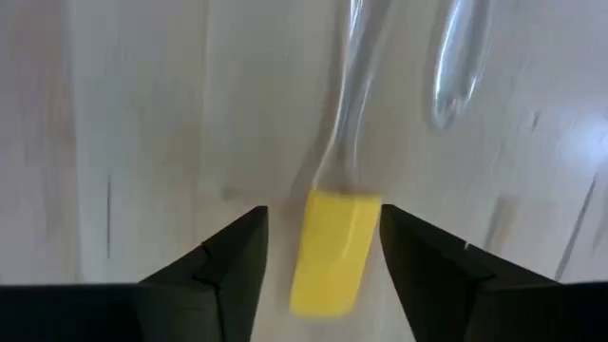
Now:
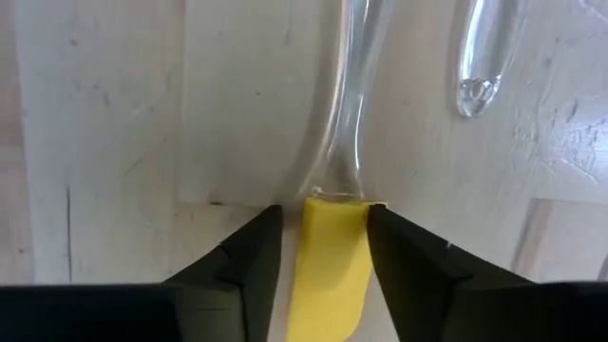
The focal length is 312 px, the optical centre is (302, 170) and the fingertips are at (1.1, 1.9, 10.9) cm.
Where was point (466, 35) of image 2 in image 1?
[439, 59]
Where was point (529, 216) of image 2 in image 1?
[497, 209]
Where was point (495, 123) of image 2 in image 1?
[465, 132]
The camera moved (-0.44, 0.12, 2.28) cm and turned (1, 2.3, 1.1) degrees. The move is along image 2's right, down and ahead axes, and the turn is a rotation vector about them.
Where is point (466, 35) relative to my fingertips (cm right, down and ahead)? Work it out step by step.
Same point in image 1: (439, 59)
Lens distortion: small
Without the rotation = (439, 59) rotated by (-1, -2.3, -1.1) degrees = (422, 64)
Parallax in x = 422 − 466 = -44 px
Pixels from centre = 422 − 302 = 120 px
Depth = (focal length × move right − pixels from centre × move ahead) ÷ parallax = (312 × (-0.44) − 120 × 2.28) ÷ (-44) = (-137.28 − 273.6) ÷ (-44) = -410.88 ÷ (-44) = 9.3 cm
Right of the camera = (x − centre x) × depth ÷ focal length = (466 − 302) × 9.3 ÷ 312 = 4.9 cm
Down from the camera = (y − centre y) × depth ÷ focal length = (35 − 170) × 9.3 ÷ 312 = -4.0 cm
From the fingertips = (right, down, depth) − fingertips = (4.9, -4.0, 9.3) − (1.1, 1.9, 10.9) = (3.8, -5.9, -1.6) cm
If I closed now, would that point be between the fingertips? no
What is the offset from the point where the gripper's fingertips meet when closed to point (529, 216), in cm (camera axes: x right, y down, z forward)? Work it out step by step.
Same point in image 1: (497, 209)
Lens distortion: small
Without the rotation = (497, 209) rotated by (-1, -2.3, -1.1) degrees = (481, 210)
Parallax in x = 481 − 529 = -48 px
Pixels from centre = 481 − 302 = 179 px
Depth = (focal length × move right − pixels from centre × move ahead) ÷ parallax = (312 × (-0.44) − 179 × 2.28) ÷ (-48) = (-137.28 − 408.12) ÷ (-48) = -545.4 ÷ (-48) = 11.4 cm
Right of the camera = (x − centre x) × depth ÷ focal length = (529 − 302) × 11.4 ÷ 312 = 8.3 cm
Down from the camera = (y − centre y) × depth ÷ focal length = (216 − 170) × 11.4 ÷ 312 = 1.7 cm
From the fingertips = (right, down, depth) − fingertips = (8.3, 1.7, 11.4) − (1.1, 1.9, 10.9) = (7.2, -0.2, 0.5) cm
If I closed now, would that point be between the fingertips? no
